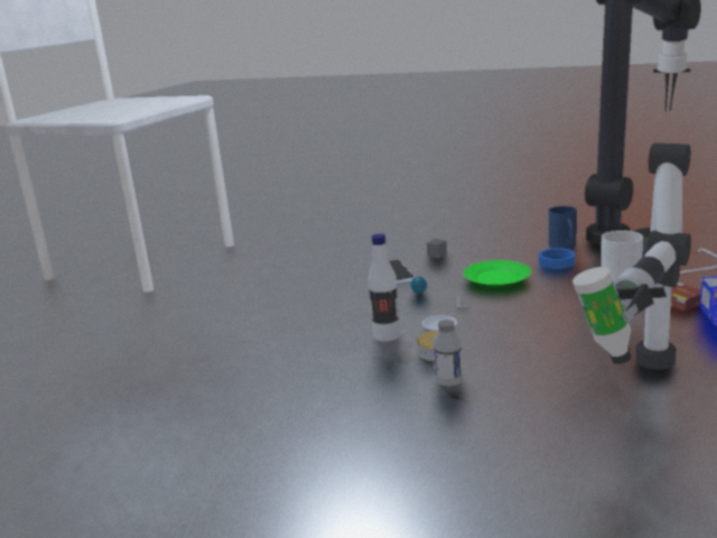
The mug located at (x=562, y=226) appears at a camera distance of 208 centimeters.
In the comparison between the spot at (x=711, y=293) and the bottle located at (x=604, y=312), the closer to the camera is the bottle located at (x=604, y=312).
The estimated depth of the spot at (x=437, y=295) from the camera is 187 centimeters.
Comparing the spot at (x=608, y=315) with the spot at (x=636, y=209), the object at greater depth is the spot at (x=636, y=209).
The distance from the camera to the spot at (x=301, y=202) is 282 centimeters.
The distance between the lens and the spot at (x=683, y=10) is 208 centimeters.
The spot at (x=20, y=0) sits 210 centimeters from the camera.
